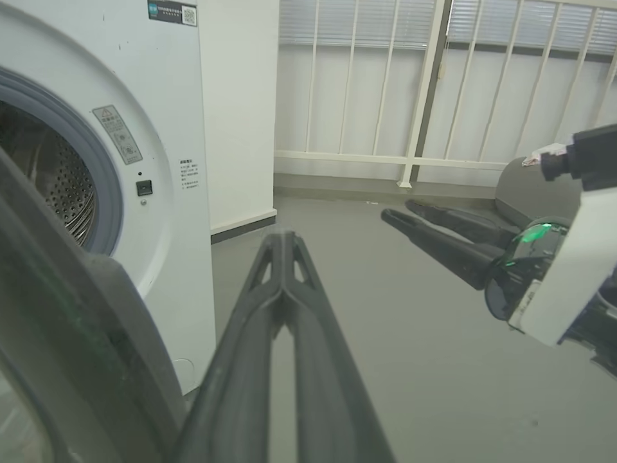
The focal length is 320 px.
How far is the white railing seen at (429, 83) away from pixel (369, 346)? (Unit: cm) Around 150.1cm.
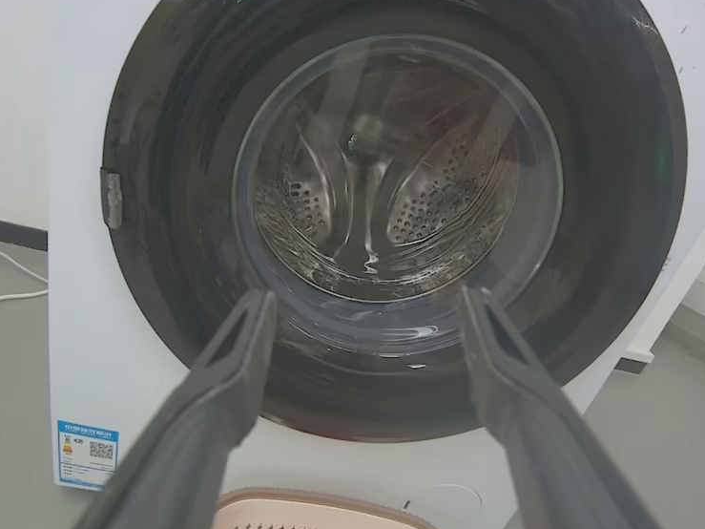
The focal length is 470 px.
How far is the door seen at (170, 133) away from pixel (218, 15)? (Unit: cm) Around 9.6cm.
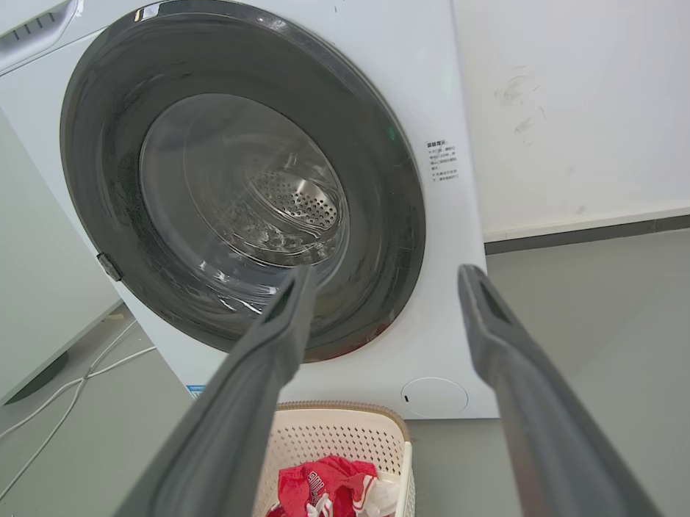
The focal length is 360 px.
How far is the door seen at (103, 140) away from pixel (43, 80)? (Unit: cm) Around 11.0cm.
